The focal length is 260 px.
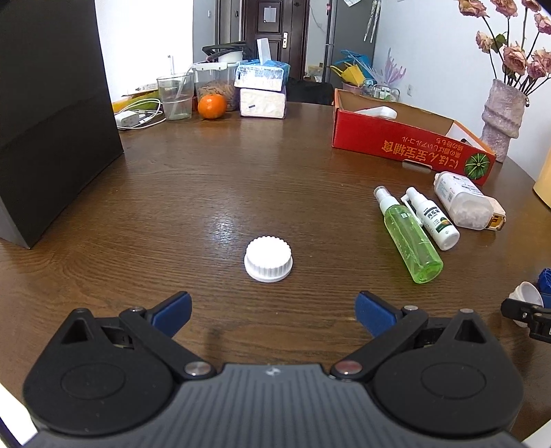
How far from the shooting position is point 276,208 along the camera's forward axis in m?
0.28

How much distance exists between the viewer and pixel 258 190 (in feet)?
1.02

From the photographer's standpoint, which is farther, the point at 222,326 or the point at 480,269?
the point at 480,269

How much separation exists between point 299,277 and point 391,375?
16.0 centimetres

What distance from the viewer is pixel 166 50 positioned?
2.09 m

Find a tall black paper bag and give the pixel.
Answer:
(52, 121)

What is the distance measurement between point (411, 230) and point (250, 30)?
492.2cm

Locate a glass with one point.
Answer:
(175, 99)

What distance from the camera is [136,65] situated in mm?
2183

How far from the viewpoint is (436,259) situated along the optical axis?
193 mm

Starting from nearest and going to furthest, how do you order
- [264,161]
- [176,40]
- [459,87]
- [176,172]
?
[176,172]
[264,161]
[459,87]
[176,40]

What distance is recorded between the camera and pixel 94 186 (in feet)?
1.02

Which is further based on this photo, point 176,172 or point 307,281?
point 176,172

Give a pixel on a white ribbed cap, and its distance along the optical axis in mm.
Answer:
(268, 260), 206 mm

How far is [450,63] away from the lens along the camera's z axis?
3.297ft

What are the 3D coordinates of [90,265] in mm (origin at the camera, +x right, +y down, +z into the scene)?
(-181, 35, 205)

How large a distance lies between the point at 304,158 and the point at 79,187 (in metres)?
0.35

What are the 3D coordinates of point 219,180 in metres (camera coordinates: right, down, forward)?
(-0.071, -0.065, 0.324)

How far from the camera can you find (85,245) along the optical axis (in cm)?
22.5

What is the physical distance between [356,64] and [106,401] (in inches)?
116.14
